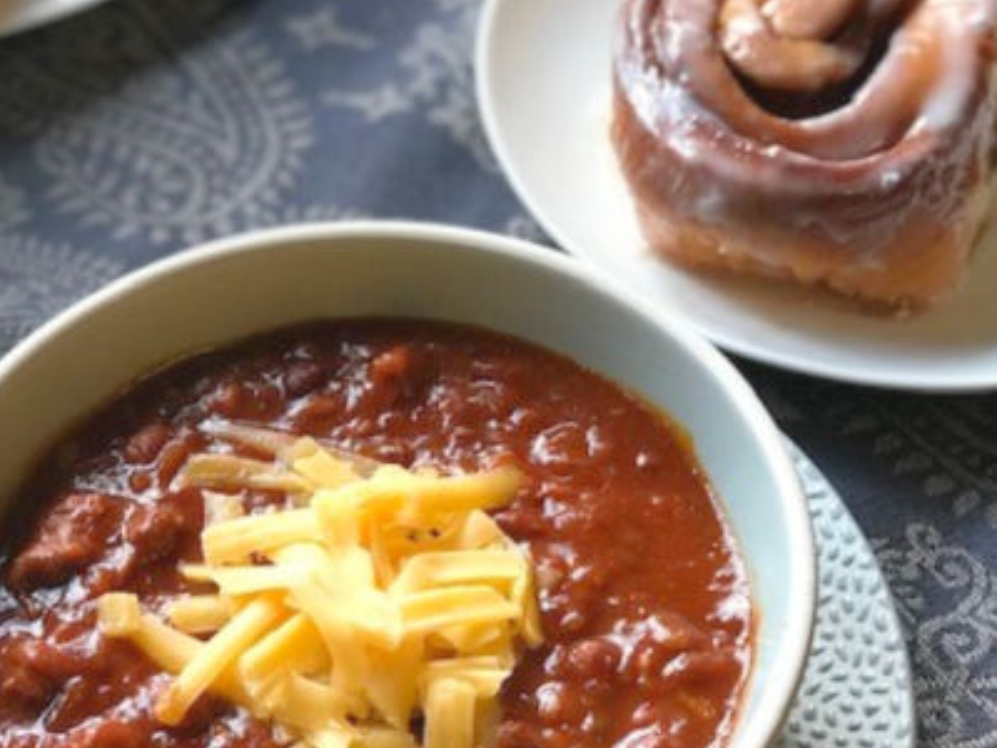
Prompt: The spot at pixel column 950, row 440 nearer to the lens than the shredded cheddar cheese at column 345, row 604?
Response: No

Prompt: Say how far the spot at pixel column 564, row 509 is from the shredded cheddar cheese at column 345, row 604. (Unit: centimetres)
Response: 4.8

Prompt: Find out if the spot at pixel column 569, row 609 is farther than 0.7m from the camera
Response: No

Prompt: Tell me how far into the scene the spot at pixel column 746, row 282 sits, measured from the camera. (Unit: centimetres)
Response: 58.1

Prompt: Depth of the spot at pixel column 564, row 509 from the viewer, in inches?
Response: 19.6

